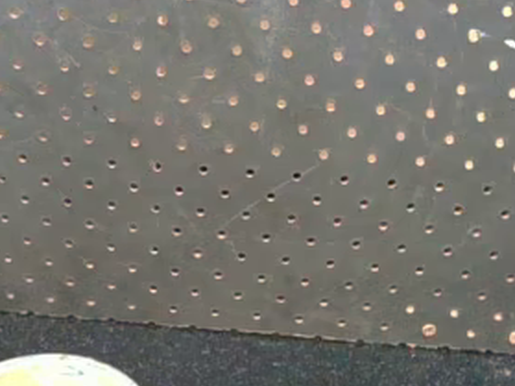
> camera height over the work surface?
0.233 meters
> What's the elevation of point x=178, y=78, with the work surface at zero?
0.152 meters
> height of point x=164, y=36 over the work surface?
0.172 meters
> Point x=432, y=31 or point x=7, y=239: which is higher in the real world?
point x=432, y=31
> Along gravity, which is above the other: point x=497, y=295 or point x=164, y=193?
point x=164, y=193
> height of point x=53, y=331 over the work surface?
0.000 meters
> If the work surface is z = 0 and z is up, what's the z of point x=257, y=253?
0.055 meters
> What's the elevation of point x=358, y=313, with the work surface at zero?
0.021 meters
